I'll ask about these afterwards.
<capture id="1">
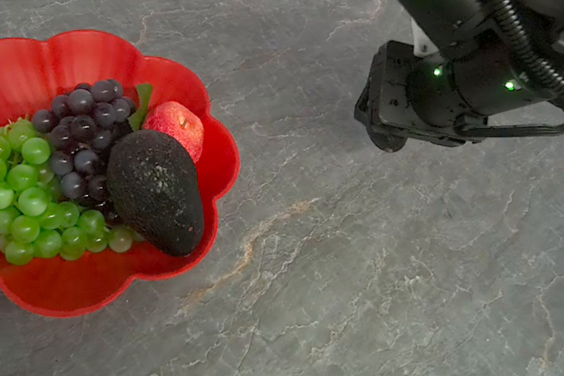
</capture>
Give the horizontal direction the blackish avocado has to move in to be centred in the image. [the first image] Right
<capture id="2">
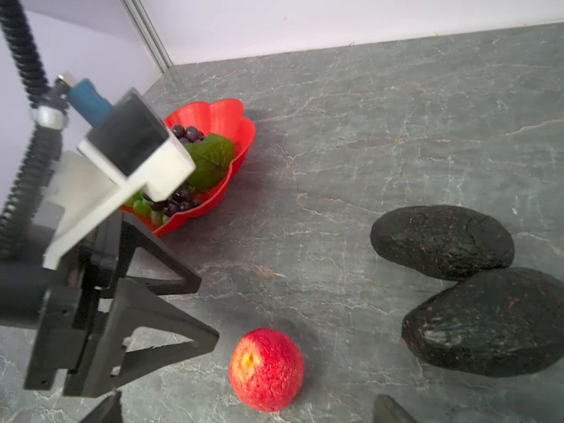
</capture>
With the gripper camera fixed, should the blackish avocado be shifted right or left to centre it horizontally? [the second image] Left
